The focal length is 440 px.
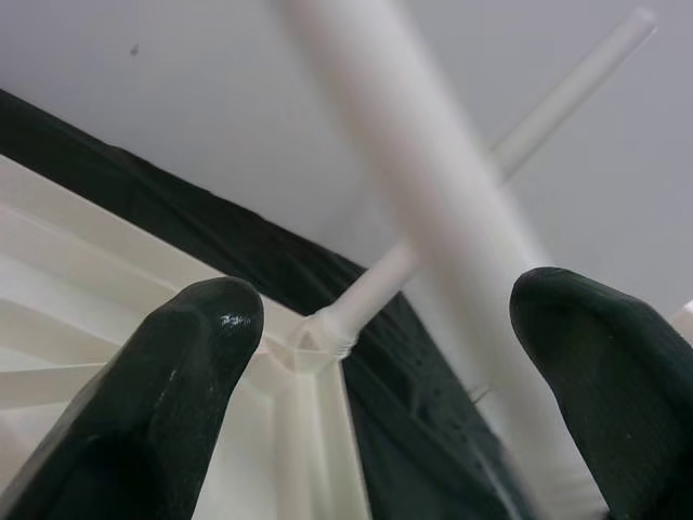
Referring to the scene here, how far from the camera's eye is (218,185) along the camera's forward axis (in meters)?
0.545

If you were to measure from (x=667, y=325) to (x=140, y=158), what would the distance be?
1.778 feet

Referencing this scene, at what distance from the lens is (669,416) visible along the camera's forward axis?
5.9 centimetres

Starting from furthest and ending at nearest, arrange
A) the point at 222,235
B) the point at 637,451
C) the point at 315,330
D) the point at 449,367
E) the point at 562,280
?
the point at 449,367 > the point at 222,235 > the point at 315,330 > the point at 562,280 > the point at 637,451

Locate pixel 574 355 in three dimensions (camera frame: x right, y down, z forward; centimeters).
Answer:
(4.1, 1.8, 8.0)

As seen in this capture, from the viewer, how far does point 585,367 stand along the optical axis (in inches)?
3.02

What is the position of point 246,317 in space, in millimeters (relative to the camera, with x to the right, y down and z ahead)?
(-21, 12, 90)

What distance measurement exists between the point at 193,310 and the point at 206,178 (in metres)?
0.492

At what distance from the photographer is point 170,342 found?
6.7 centimetres

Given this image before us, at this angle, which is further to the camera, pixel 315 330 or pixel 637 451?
pixel 315 330

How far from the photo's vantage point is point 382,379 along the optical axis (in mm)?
552

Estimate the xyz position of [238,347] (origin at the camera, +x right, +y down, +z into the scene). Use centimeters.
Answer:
(-2.2, 1.7, 8.6)

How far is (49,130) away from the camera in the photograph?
0.447m

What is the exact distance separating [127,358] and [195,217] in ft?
1.662

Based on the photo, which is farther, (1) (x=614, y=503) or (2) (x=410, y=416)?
(2) (x=410, y=416)

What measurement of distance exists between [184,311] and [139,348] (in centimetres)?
1.1

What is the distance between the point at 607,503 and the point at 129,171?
53.8cm

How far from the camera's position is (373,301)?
0.406 meters

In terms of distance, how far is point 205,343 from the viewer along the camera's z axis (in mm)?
73

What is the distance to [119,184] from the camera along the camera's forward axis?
1.589 ft

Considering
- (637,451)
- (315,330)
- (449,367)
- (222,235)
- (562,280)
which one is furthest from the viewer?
(449,367)

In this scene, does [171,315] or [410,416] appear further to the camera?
[410,416]

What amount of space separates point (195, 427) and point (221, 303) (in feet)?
0.076
